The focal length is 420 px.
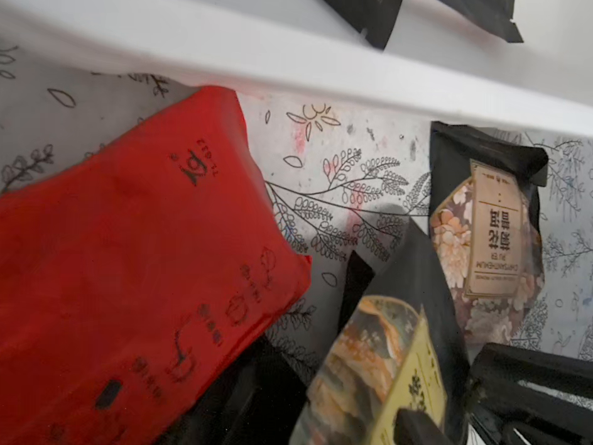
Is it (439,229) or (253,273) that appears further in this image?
(439,229)

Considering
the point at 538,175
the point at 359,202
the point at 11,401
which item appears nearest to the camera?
the point at 11,401

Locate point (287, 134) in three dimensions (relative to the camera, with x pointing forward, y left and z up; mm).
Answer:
(122, 3, 24)

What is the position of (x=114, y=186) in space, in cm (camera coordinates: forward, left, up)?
(7.4, 3.2, 0.6)

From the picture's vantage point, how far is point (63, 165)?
0.090 m

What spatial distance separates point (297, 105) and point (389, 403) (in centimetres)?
8.0

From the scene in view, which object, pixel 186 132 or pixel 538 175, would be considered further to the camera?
pixel 538 175

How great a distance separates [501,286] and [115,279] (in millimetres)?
155

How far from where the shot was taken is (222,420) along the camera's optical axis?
97mm

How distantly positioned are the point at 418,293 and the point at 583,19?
0.135 metres

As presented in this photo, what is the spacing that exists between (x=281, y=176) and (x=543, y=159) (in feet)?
0.448

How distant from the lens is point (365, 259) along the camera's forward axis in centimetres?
14.4

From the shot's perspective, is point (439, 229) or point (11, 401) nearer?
point (11, 401)

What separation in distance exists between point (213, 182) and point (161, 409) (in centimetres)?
4.2

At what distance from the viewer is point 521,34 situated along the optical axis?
169 mm

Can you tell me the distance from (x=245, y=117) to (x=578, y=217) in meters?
0.201

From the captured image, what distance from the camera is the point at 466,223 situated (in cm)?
16.3

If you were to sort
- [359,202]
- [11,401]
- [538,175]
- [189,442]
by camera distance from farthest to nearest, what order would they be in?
[538,175], [359,202], [189,442], [11,401]

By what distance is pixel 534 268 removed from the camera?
191mm

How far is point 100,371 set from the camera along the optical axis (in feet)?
0.233

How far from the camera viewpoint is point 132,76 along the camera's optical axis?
0.315ft

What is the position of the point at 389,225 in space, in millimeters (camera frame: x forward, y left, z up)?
(149, -32, -1)

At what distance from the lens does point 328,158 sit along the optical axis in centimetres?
13.1
